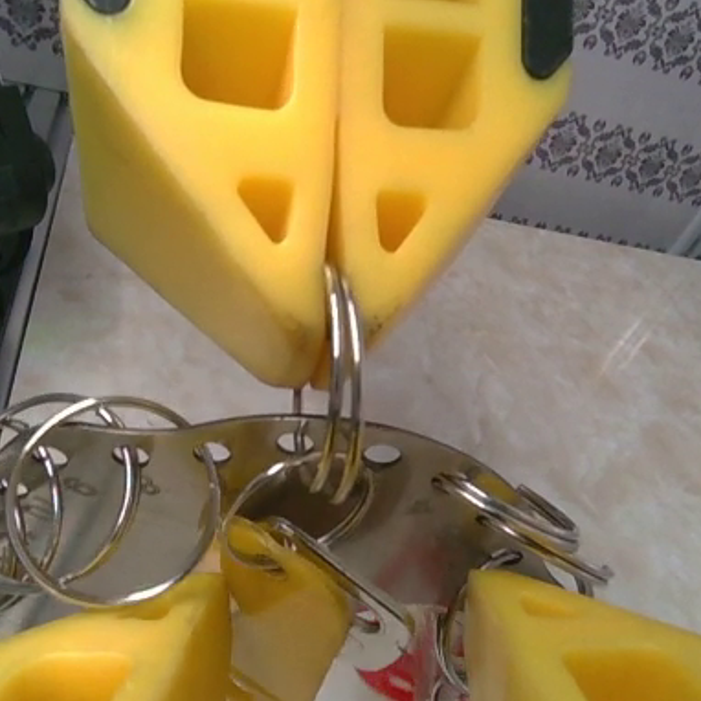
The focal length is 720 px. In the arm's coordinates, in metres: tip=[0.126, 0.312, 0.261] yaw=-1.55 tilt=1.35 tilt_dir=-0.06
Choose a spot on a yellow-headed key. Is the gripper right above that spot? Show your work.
Yellow-headed key: pixel (287, 630)
Spot straight below the gripper: (319, 656)
Gap right in the picture ≈ -0.005 m
Gap up in the picture ≈ 0.004 m
Picture right, in the arm's axes = (cos(yaw), sin(yaw)) = (cos(-1.55), sin(-1.55)) = (0.021, -1.000)
Picture up, in the arm's axes = (-sin(yaw), cos(yaw)) = (1.000, 0.021)
Move = gap right × picture right + gap up × picture up = -0.005 × (0.021, -1.000) + 0.004 × (1.000, 0.021) = (0.004, 0.005) m
Goal = tip + move = (0.126, 0.312) + (0.004, 0.005) = (0.130, 0.317) m
Distance to move = √(0.004² + 0.005²) = 0.006 m
Lined up (within 0.02 m)? 0.006 < 0.02, so yes
